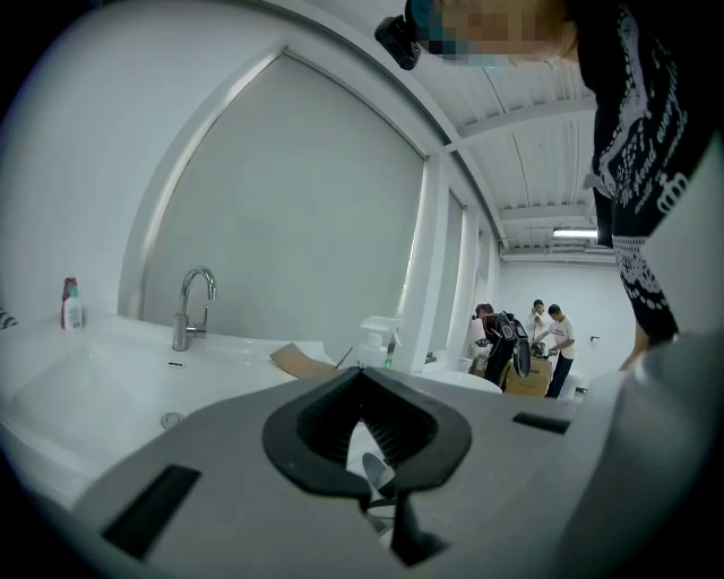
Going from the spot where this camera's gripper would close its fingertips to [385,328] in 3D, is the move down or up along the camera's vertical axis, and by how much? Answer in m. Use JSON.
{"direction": "down", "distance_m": 0.036}

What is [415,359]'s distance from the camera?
1.232 meters

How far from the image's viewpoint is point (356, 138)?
0.961m

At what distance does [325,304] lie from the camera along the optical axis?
923 mm

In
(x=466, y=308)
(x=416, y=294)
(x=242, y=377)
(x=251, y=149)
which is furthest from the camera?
(x=466, y=308)

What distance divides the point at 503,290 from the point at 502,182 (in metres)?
2.175

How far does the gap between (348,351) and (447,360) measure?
1.574 meters

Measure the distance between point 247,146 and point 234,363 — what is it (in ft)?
3.045

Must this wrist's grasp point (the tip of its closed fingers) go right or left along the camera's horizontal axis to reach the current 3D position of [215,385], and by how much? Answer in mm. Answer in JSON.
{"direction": "left", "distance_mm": 387}

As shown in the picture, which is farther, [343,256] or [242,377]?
[343,256]

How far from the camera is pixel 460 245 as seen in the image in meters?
2.091

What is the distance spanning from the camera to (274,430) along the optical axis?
0.041 m

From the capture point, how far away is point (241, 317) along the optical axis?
656mm

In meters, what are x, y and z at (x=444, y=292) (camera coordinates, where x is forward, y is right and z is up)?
(1.841, 0.983, -0.086)

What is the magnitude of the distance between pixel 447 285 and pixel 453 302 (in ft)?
1.023

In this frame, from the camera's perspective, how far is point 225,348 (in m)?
0.465

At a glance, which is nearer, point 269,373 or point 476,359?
point 269,373

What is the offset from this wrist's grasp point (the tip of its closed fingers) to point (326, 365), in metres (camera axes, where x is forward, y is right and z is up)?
(0.446, -0.122, -0.231)

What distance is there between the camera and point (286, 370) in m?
0.483

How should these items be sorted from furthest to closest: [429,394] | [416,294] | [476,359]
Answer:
[476,359], [416,294], [429,394]

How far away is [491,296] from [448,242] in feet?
5.518

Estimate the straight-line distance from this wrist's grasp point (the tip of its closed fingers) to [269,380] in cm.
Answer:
47.2

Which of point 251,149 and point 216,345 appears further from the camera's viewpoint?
point 251,149

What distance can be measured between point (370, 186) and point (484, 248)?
8.333 feet

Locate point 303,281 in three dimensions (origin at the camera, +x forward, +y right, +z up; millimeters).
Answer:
(835, -279, 20)

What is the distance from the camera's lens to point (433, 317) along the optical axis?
1345 millimetres

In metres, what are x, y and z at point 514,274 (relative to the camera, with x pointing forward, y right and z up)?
(2.806, 3.227, 0.221)
